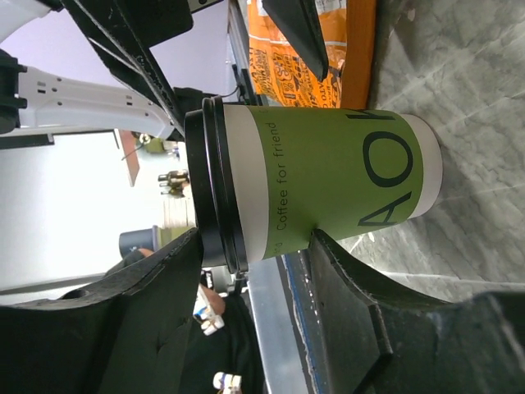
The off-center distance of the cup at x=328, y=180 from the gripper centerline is 0.03 m right.
